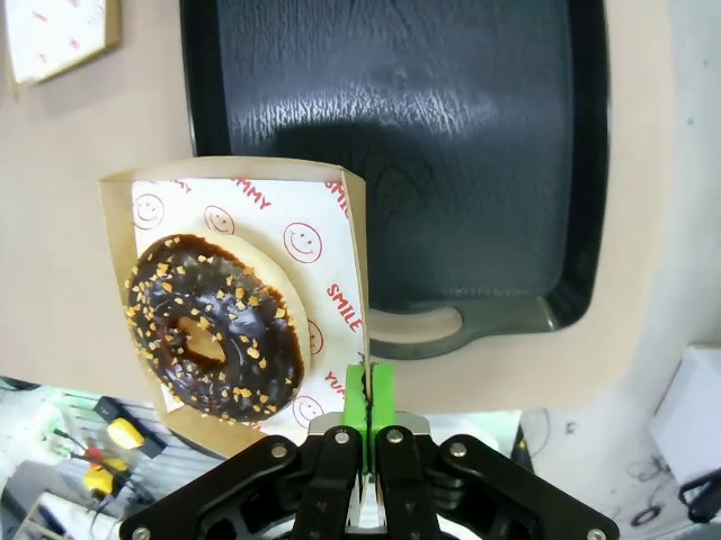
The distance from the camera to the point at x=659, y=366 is 135.6 centimetres.
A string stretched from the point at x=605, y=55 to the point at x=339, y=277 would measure 23.3 centimetres.
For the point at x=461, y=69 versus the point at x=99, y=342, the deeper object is the point at x=99, y=342.
